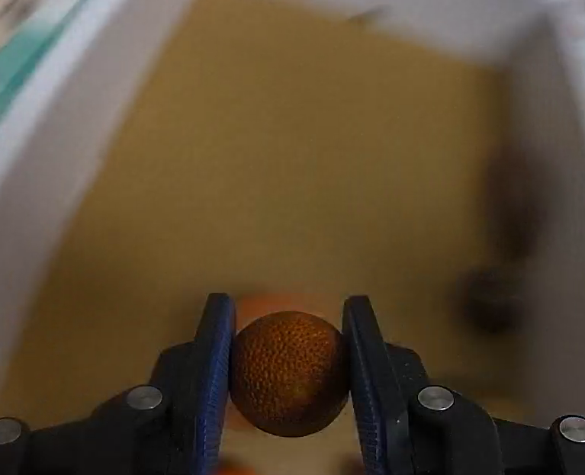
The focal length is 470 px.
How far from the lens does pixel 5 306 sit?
0.631 ft

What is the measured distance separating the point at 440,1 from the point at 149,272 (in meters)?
0.308

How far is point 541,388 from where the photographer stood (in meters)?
0.247

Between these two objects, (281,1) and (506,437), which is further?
(281,1)

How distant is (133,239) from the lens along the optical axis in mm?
254

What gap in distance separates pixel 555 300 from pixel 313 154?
7.23 inches

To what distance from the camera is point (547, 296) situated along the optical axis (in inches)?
10.69

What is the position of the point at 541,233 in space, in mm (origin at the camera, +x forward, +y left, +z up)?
(296, -173, -1)

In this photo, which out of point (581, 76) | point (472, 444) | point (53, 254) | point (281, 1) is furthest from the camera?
point (281, 1)

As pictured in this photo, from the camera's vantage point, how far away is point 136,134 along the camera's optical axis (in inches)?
11.04

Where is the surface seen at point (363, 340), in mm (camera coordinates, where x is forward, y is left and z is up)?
(100, -15, -22)

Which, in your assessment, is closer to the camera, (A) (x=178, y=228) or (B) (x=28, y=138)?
(B) (x=28, y=138)

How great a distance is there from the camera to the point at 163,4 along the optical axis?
275 millimetres

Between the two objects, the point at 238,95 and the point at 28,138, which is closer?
the point at 28,138

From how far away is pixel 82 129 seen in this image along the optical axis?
0.738ft

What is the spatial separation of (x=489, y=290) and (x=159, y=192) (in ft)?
0.678

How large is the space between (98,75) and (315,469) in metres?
0.234

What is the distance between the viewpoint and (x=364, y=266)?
0.920ft

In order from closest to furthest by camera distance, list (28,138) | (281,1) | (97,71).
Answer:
(28,138) → (97,71) → (281,1)

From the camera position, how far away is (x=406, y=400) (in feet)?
0.266

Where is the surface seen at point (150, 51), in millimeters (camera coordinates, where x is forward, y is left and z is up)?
(289, 96, 123)

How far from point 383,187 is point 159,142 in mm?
147

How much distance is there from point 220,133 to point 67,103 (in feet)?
0.380
